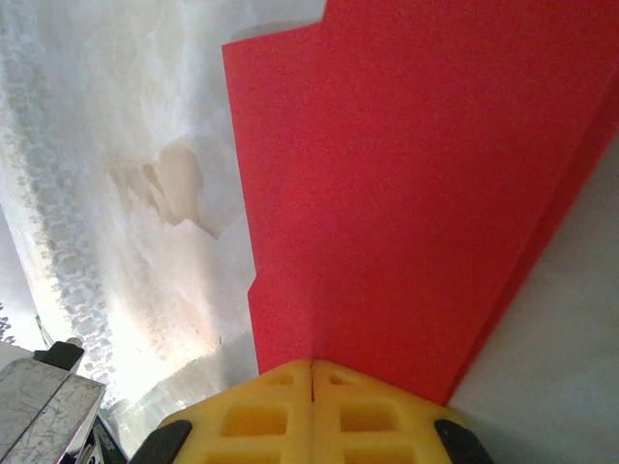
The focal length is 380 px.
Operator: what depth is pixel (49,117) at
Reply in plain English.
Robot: I'd say 20.2 cm.
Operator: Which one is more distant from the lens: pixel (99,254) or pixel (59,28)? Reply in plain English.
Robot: Pixel (99,254), I'd say.
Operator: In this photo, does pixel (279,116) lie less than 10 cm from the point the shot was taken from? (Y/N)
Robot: Y
